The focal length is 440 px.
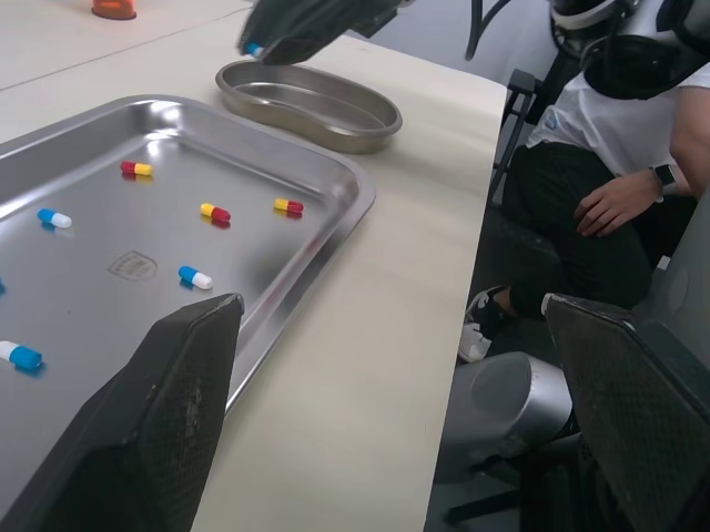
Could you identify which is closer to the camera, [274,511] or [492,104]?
[274,511]

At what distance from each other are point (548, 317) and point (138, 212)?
0.26 m

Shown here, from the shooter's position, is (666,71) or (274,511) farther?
(666,71)

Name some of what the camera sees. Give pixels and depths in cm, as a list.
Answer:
- person (622, 144): 92.7 cm

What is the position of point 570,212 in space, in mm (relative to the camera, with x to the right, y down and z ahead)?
(459, -119, 937)

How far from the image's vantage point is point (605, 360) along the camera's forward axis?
0.08m

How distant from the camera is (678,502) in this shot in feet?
0.20

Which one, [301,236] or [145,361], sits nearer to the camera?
[145,361]

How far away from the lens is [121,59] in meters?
0.43

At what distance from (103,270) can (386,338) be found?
159 mm

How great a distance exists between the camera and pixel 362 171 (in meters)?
0.32

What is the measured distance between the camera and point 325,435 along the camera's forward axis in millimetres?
196

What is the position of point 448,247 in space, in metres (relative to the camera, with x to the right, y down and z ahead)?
(0.066, -0.014, 0.318)

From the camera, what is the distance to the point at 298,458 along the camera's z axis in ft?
0.61

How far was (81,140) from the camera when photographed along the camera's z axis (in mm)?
294

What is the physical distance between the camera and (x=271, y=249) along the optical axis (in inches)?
10.86

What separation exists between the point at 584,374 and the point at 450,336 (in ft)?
0.56

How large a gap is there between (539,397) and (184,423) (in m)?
0.35
